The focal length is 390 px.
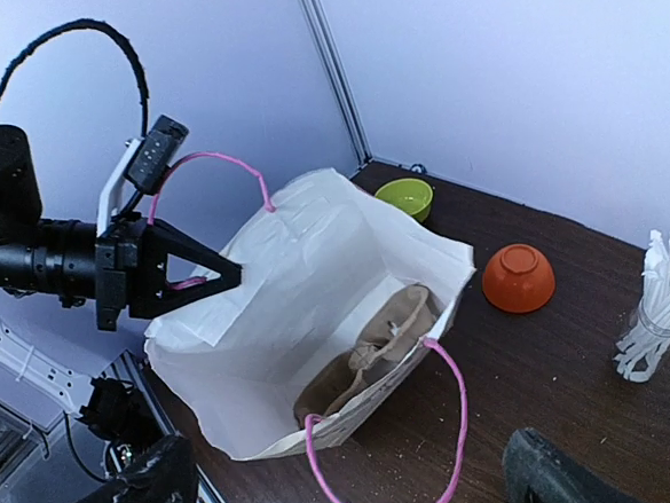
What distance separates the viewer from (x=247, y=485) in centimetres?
46.3

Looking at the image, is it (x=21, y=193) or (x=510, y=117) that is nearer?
(x=21, y=193)

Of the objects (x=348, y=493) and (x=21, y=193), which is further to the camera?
(x=348, y=493)

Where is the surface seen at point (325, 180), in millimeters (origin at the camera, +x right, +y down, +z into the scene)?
(-7, -53, 288)

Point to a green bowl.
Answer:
(402, 197)

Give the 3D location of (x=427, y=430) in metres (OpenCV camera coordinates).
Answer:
(0.117, 0.228, 0.451)

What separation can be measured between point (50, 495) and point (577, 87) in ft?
3.78

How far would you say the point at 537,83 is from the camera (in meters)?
0.50

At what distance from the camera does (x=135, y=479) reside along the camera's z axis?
0.07 m

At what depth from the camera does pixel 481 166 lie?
0.71 meters

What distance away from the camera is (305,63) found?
2.534 ft

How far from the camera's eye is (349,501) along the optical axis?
0.41 metres

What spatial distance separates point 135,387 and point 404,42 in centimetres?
82.1

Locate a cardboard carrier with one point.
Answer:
(373, 352)

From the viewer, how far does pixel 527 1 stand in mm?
422

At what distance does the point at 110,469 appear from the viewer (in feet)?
1.73

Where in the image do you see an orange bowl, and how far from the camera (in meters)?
[519, 276], 0.509 meters

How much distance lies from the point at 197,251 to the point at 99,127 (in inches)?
17.43

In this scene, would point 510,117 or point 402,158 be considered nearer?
point 510,117

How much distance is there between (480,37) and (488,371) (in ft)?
1.65
